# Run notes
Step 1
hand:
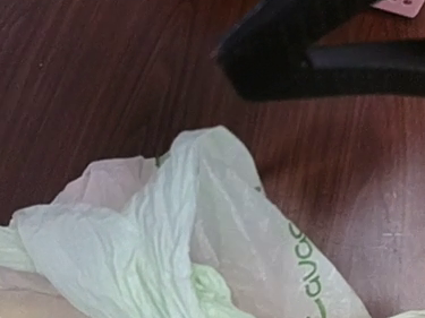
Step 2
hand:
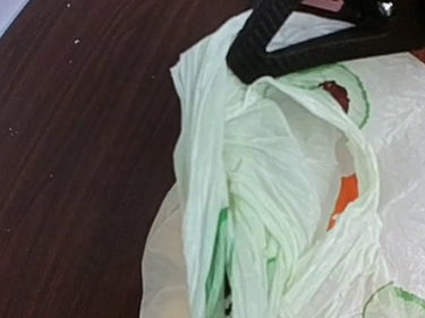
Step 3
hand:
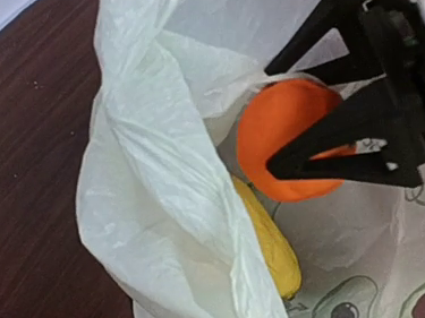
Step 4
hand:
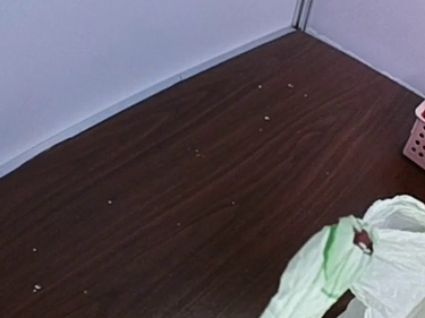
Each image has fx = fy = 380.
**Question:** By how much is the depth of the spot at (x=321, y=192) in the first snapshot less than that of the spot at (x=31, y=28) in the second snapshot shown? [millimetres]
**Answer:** 215 mm

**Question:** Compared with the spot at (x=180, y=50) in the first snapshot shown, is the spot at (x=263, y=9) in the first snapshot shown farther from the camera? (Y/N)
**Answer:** N

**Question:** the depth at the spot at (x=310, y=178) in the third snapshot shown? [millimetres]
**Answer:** roughly 197 mm

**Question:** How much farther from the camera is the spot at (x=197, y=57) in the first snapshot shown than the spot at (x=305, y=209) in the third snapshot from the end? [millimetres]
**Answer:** 198 mm

